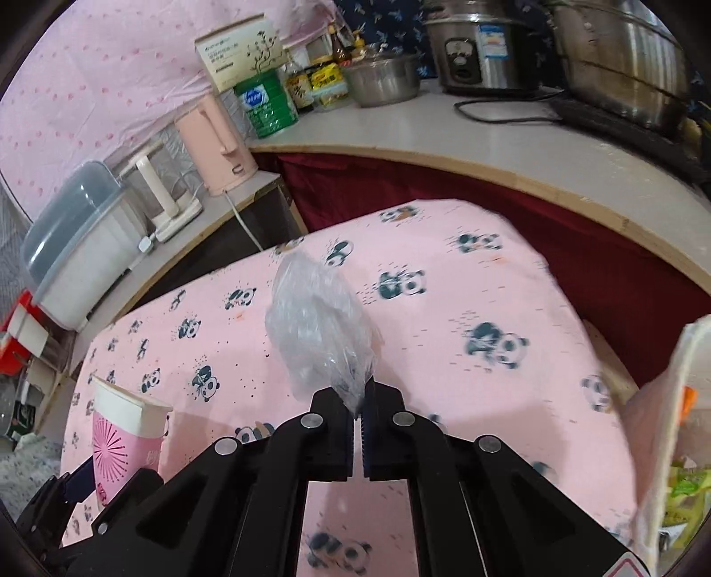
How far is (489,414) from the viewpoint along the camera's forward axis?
0.125 metres

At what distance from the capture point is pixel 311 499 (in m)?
0.124

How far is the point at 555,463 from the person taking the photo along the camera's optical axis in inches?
3.65

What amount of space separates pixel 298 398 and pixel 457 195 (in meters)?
0.287

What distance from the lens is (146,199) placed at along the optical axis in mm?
520

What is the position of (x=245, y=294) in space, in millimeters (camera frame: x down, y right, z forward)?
(-4, -109, 255)

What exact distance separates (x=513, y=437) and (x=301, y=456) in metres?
0.110

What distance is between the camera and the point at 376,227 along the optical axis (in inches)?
9.93

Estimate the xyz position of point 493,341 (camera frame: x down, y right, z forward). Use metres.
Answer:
(0.026, 0.081, 0.149)

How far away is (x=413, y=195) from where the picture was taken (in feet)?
1.270

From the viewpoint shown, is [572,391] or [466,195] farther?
[466,195]

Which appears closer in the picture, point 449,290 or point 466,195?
point 449,290

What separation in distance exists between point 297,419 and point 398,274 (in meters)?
0.148

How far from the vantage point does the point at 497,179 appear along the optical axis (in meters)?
0.228

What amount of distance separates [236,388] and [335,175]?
478 mm

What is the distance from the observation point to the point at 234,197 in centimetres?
54.6

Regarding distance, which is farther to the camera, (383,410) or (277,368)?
(277,368)
